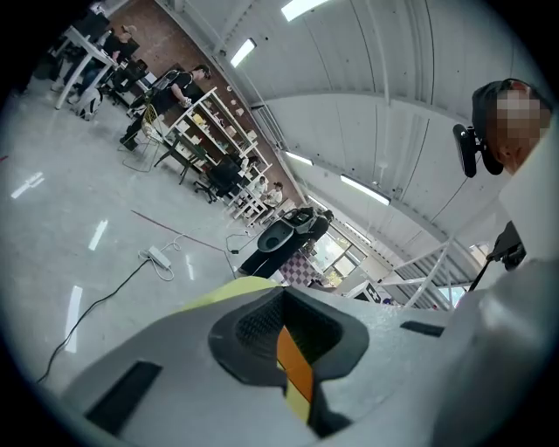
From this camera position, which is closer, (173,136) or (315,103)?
(315,103)

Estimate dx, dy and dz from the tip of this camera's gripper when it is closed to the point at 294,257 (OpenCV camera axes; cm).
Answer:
(19.3, 47.0, 179.7)

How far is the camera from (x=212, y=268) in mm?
1328

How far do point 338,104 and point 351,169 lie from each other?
1.606m

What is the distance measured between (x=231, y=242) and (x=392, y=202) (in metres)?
3.331

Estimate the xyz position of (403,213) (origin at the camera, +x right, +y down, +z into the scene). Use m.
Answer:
(2.500, -0.187, 2.122)

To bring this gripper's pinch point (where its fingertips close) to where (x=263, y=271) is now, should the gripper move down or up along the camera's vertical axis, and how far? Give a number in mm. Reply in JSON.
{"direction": "down", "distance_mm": 592}

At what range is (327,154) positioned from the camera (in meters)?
3.257

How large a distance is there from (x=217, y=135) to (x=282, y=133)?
2.169 meters

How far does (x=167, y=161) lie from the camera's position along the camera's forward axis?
2203 millimetres

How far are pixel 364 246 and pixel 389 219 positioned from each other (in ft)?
7.589

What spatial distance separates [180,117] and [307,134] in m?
3.481

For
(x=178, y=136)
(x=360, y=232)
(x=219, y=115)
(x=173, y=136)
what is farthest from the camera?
(x=360, y=232)

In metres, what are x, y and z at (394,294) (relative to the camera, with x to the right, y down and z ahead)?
(2.000, 1.278, 1.740)

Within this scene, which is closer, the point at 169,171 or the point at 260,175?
the point at 169,171

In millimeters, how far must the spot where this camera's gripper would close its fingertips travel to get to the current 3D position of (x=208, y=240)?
1857

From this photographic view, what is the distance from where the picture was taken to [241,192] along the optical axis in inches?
152.45

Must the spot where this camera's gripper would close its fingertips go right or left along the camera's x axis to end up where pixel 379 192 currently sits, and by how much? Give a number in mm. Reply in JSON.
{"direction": "right", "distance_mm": 1913}

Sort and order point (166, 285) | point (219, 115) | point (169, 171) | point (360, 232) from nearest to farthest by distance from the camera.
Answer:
point (166, 285), point (169, 171), point (219, 115), point (360, 232)

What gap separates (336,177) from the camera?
12.243 feet

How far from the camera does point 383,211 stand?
9.897ft

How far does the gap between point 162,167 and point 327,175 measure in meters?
4.394

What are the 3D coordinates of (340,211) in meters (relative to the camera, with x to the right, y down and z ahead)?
(2.274, -0.421, 4.841)

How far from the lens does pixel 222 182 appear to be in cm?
286.7

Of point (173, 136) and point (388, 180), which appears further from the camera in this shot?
point (173, 136)

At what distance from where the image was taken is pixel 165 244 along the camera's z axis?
0.987 meters

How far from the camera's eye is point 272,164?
5.152 meters
